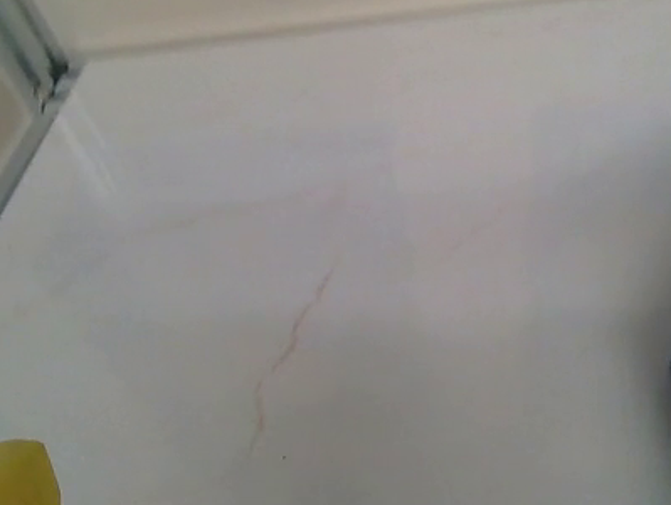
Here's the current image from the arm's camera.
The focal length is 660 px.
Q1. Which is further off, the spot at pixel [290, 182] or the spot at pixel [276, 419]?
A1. the spot at pixel [290, 182]

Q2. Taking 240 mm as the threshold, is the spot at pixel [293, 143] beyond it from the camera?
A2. yes

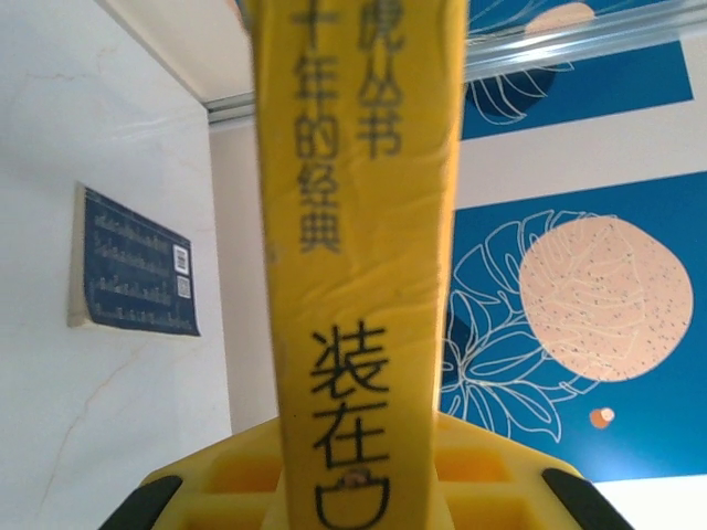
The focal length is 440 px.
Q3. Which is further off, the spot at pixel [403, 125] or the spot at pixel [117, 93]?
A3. the spot at pixel [117, 93]

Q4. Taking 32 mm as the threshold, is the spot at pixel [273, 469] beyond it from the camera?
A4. yes

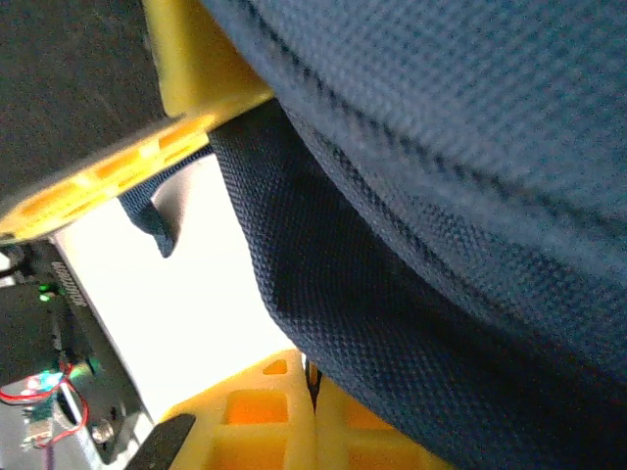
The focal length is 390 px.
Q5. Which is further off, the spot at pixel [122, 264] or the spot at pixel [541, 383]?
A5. the spot at pixel [122, 264]

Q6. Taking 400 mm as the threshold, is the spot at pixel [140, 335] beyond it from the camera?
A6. no

